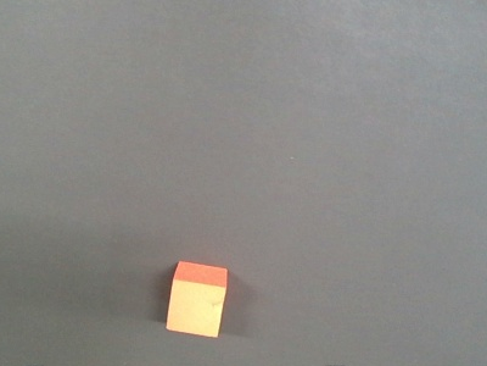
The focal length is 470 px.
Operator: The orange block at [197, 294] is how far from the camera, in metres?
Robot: about 0.52 metres
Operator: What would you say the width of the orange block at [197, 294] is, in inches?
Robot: about 2 inches
